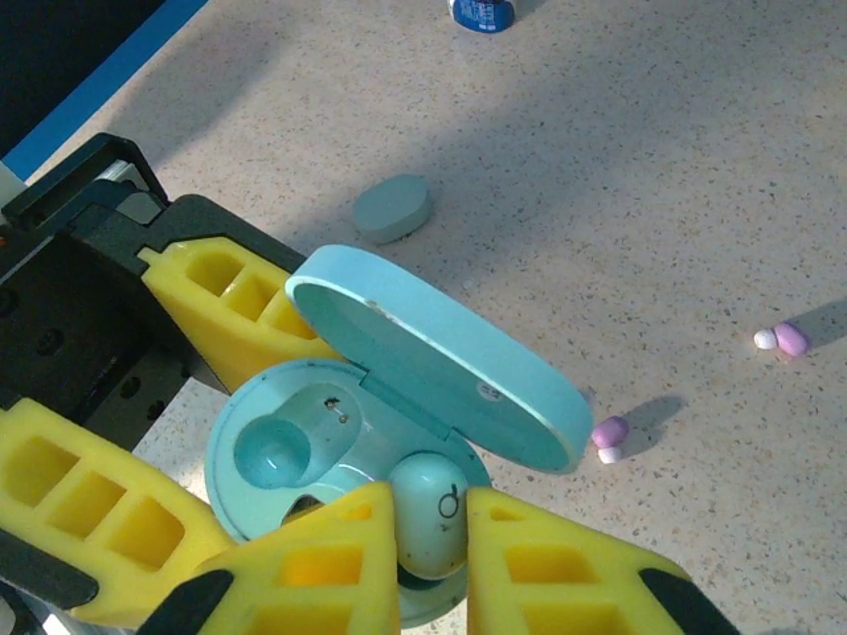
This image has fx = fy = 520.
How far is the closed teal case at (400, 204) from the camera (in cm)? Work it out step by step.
Real size ≈ 6.0 cm
Edges: (354, 226), (429, 192)
Size in the image = √((429 - 354)² + (226 - 192)²) = 82 px
Depth = focal length · real size / size in the image = 520 · 6.0 / 82 = 38.0 cm
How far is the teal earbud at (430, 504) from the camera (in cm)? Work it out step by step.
Real size ≈ 2.1 cm
Edges: (425, 453), (439, 580)
Size in the image = √((439 - 425)² + (580 - 453)²) = 128 px
Depth = focal length · real size / size in the image = 520 · 2.1 / 128 = 8.5 cm
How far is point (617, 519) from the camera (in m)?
0.288
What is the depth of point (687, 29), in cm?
42.5
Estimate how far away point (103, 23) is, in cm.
57.4
